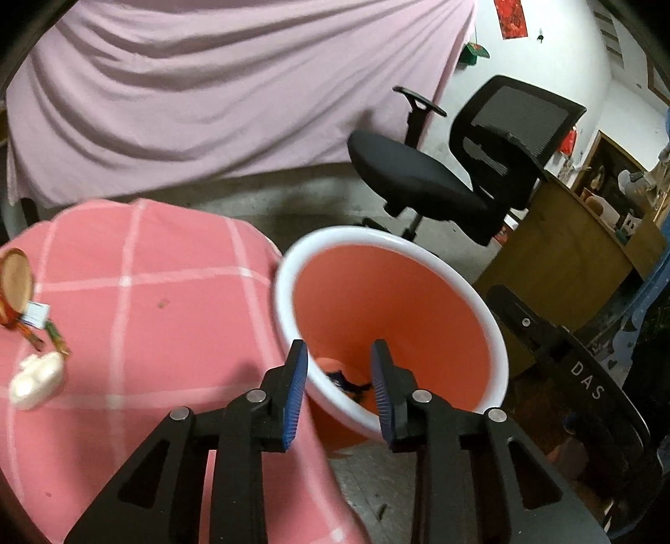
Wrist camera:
the spot at pixel (406, 235) distance from viewpoint: 87 cm
measured depth of the spot at pixel (338, 220): 127 cm
the spot at pixel (178, 130) depth estimate: 60 cm
the spot at pixel (239, 344) depth estimate: 18 cm
real distance the spot at pixel (384, 91) to the spot at pixel (178, 130): 75 cm
farther one between the spot at pixel (349, 171) and the spot at pixel (384, 91): The spot at pixel (349, 171)
depth reading for the spot at pixel (440, 174): 72 cm
straight-line distance the spot at pixel (349, 171) to the spot at pixel (239, 344): 108 cm
